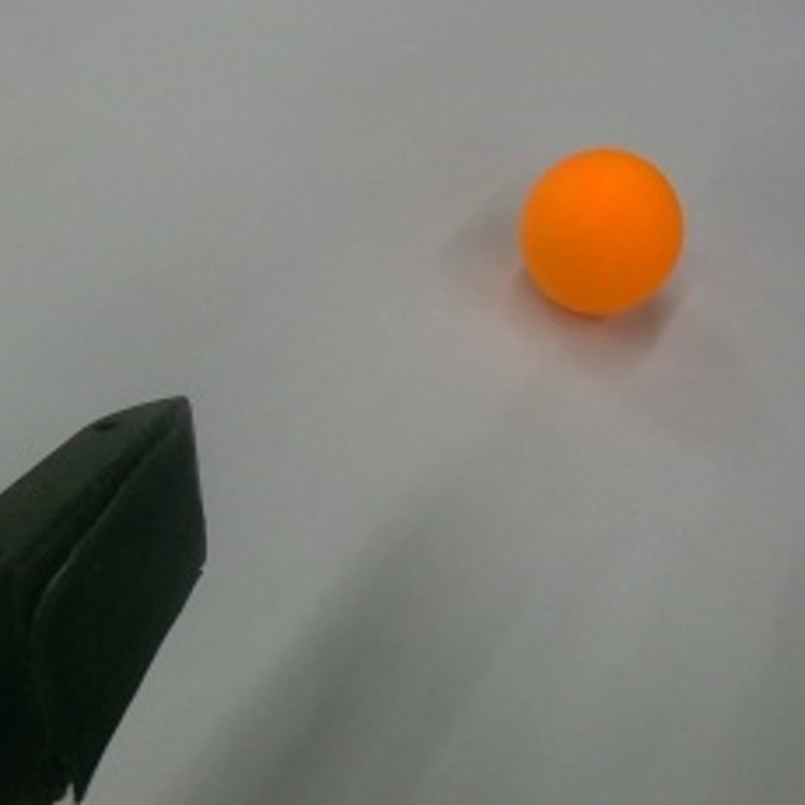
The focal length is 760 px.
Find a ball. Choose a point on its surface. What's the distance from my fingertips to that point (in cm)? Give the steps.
Where the fingertips would meet: pixel (513, 435), depth ~ 11.4 cm
Ball: pixel (600, 232), depth ~ 17.2 cm
Ahead = object depth - fingertip depth = 17.2 - 11.4 = 5.8 cm
Right of the fingertips ~ 2.5 cm
Down from the fingertips ~ -4.2 cm
Total distance = sqrt(ahead**2 + right**2 + down**2) = sqrt(5.8**2 + 2.5**2 + (-4.2)**2) = 7.6 cm
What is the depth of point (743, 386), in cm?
19.2
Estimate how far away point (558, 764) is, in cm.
13.4
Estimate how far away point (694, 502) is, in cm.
17.0
